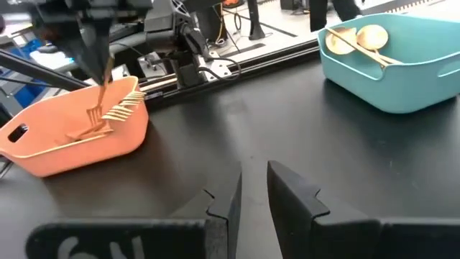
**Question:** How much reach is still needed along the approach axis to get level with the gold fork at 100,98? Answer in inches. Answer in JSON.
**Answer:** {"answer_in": 12.7}

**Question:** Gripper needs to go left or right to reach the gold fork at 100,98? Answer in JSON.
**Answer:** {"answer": "left"}

